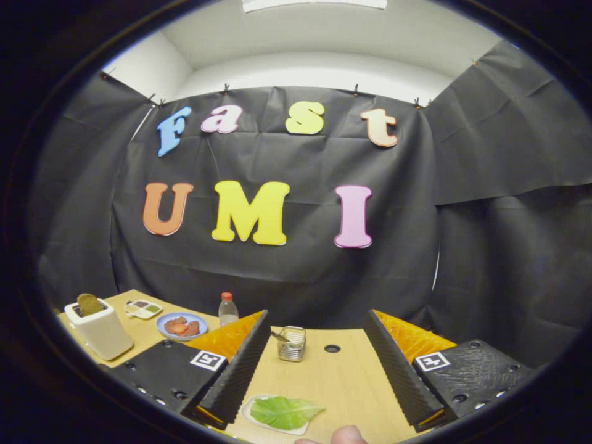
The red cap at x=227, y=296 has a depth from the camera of 53.2 cm.
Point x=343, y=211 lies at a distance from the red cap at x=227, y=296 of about 60.6 cm.
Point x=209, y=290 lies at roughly 84.9 cm from the camera.
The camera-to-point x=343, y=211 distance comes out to 84.8 cm.
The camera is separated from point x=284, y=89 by 91.7 cm.
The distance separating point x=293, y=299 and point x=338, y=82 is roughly 140.7 cm.
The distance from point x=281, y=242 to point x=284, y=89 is 99.8 cm.
